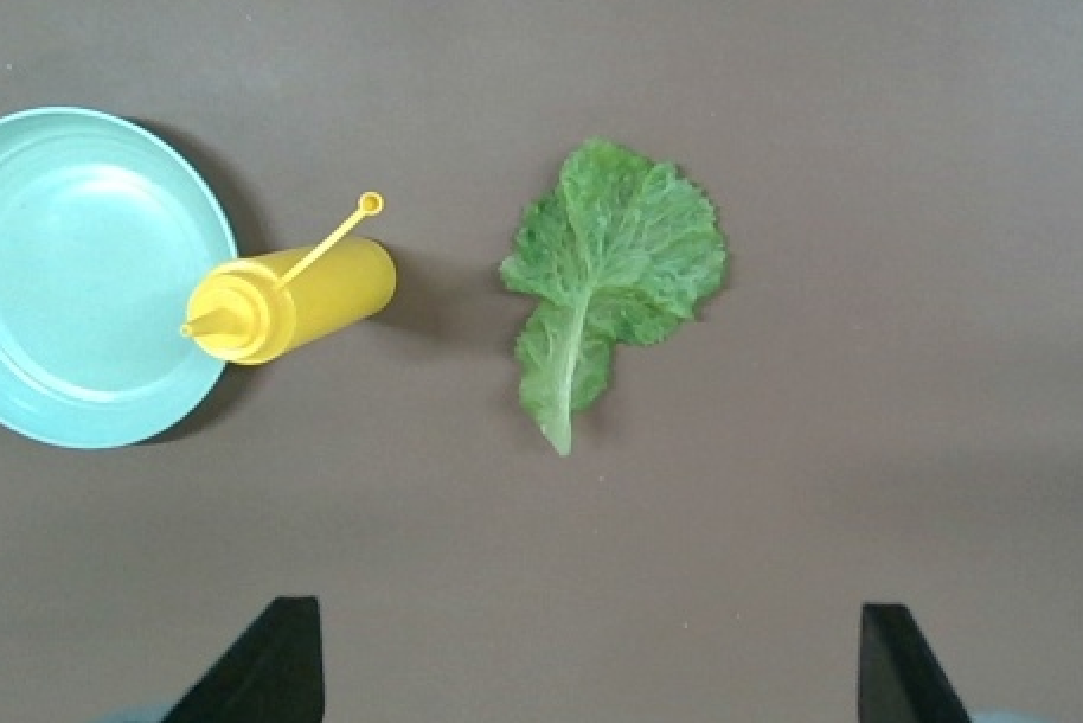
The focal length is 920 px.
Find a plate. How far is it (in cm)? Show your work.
Location: (67, 233)
Endpoints: (47, 441), (89, 110)
Span in pixels = √((89 − 47)² + (441 − 110)²) = 334 px
True span ≈ 19.8 cm
Distance from the camera = focal length × true span ÷ span in pixels = 920 × 19.8 ÷ 334 = 54.5 cm
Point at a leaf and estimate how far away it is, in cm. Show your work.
Location: (619, 252)
Endpoints: (517, 358), (686, 179)
Span in pixels = √((686 − 517)² + (358 − 179)²) = 246 px
True span ≈ 14.1 cm
Distance from the camera = focal length × true span ÷ span in pixels = 920 × 14.1 ÷ 246 = 52.7 cm
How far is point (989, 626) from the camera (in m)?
0.554
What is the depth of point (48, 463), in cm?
56.7
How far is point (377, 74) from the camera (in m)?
0.527
